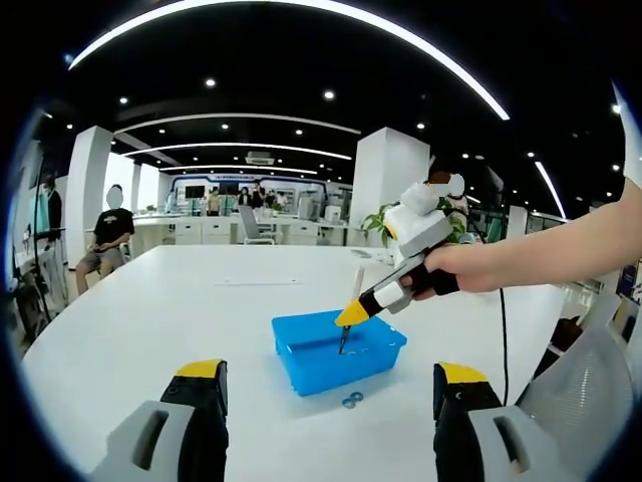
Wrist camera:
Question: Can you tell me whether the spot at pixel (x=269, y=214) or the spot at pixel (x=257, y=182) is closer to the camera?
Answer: spot at pixel (x=269, y=214)

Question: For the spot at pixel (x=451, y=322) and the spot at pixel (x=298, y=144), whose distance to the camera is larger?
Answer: spot at pixel (x=298, y=144)

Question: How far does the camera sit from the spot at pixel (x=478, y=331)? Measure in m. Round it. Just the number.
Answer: 0.4

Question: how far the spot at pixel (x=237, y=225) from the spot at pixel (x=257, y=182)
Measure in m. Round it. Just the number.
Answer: 2.6

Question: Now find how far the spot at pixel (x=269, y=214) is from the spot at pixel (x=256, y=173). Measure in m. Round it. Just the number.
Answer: 2.8

